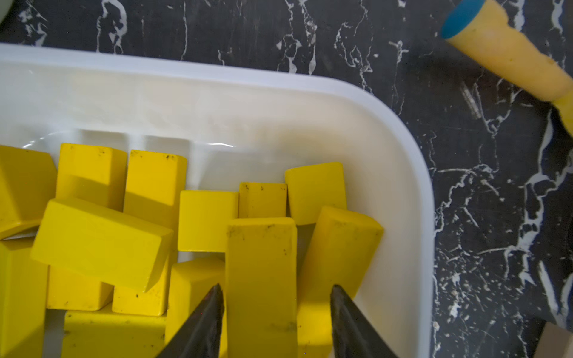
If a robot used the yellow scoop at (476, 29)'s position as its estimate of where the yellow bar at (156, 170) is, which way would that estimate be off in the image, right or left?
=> right
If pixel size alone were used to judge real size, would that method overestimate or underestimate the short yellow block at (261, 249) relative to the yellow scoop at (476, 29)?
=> overestimate
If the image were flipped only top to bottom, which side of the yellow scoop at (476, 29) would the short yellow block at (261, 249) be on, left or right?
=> left
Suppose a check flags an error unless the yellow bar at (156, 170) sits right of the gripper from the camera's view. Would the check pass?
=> no
